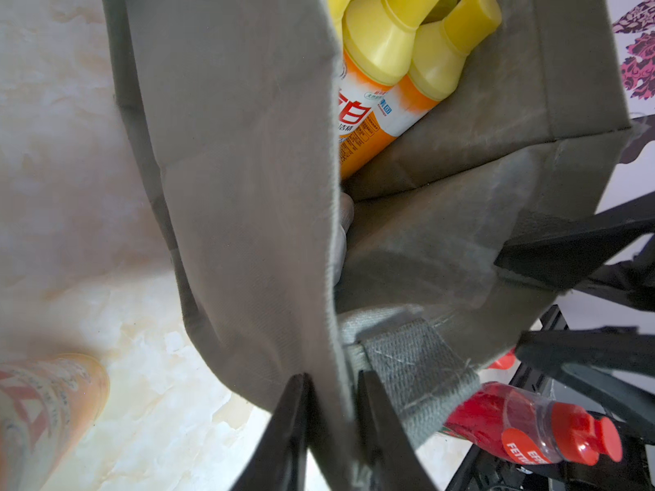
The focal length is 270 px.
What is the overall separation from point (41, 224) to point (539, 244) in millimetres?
340

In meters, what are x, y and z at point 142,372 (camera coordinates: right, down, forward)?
(-0.150, 0.096, 0.228)

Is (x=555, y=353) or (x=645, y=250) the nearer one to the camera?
(x=555, y=353)

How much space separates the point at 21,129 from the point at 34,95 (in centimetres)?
3.4

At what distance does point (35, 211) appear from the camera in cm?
21.8

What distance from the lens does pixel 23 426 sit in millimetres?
83

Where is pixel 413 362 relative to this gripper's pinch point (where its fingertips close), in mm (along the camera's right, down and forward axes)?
(33, -3, 14)

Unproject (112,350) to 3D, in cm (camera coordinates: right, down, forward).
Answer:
(-17.0, 7.7, 22.2)

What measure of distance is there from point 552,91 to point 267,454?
22.8 cm

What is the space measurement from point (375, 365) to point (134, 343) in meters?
0.218

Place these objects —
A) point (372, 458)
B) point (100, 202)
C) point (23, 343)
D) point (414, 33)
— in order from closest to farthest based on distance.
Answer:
point (372, 458)
point (414, 33)
point (23, 343)
point (100, 202)

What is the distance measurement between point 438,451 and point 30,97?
1.801ft

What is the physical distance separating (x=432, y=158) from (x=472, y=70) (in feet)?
0.216

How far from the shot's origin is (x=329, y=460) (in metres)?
0.079

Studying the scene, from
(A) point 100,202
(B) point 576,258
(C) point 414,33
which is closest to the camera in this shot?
(B) point 576,258

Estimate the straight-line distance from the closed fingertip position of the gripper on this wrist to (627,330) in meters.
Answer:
0.109

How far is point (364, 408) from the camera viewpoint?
0.081 meters

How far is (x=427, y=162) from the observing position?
241 mm

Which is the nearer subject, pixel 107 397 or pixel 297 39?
pixel 297 39

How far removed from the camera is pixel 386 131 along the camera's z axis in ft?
0.816

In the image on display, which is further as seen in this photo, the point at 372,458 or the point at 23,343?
the point at 23,343

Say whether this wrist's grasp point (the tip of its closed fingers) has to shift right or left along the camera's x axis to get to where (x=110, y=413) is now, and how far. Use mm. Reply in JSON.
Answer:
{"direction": "left", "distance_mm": 164}

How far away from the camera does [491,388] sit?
21.4 centimetres

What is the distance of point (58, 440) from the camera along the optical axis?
104mm

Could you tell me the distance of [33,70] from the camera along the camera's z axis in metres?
0.240

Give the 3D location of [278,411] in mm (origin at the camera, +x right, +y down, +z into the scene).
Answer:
(-13, 41, 75)

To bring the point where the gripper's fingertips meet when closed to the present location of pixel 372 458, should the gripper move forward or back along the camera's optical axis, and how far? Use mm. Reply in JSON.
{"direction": "back", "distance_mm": 27}
